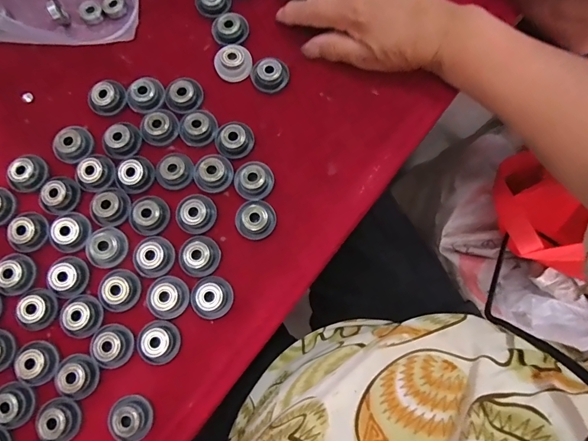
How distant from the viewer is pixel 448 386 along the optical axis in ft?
0.713

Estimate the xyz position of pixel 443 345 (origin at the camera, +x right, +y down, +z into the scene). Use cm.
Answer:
(9.9, 8.3, 24.5)

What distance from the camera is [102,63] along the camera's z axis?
36.8cm

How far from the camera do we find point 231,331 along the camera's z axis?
1.001ft

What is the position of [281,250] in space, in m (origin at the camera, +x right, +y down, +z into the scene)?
(-0.011, 0.026, 0.324)

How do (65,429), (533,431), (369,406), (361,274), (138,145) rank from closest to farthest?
(533,431), (369,406), (65,429), (138,145), (361,274)

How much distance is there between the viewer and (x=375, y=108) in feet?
1.124

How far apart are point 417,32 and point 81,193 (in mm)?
312

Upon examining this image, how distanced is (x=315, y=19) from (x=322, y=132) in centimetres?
9.8

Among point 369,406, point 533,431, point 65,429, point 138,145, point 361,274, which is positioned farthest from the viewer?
point 361,274

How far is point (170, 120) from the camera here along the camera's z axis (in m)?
0.342

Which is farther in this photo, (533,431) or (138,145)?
(138,145)

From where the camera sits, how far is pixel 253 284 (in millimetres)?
316

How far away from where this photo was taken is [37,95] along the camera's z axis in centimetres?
36.1

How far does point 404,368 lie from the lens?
0.781 ft

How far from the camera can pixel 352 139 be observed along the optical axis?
33.9cm

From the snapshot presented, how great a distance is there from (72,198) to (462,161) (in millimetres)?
603

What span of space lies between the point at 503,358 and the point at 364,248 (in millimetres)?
201

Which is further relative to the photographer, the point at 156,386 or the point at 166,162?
the point at 166,162

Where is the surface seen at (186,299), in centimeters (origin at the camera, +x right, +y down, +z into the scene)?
(-8.7, 6.4, 30.7)

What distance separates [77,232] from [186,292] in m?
0.105

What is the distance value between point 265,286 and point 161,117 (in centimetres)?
17.3
